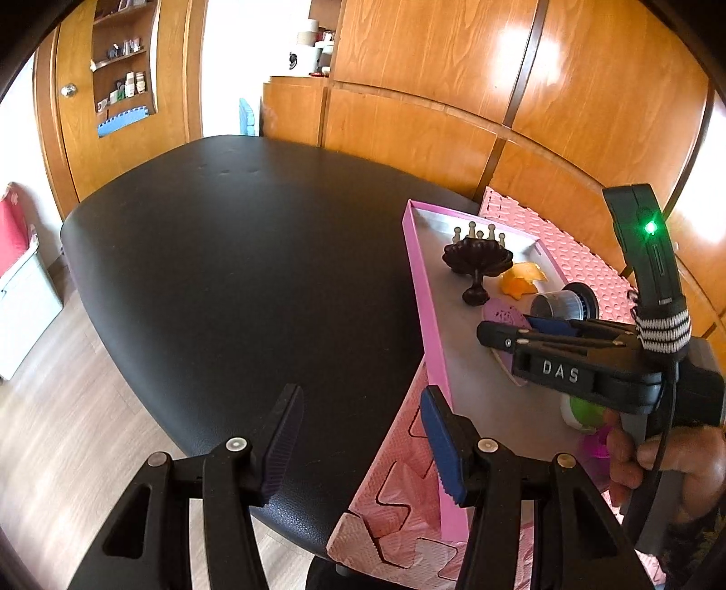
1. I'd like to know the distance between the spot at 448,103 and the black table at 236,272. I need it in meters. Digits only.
0.484
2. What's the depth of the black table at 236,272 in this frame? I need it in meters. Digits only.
0.260
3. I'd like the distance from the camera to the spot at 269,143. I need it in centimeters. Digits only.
55.9
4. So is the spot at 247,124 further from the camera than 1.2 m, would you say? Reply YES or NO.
NO
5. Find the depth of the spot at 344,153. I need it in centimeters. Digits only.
54.7
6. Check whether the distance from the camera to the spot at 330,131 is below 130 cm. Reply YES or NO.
YES
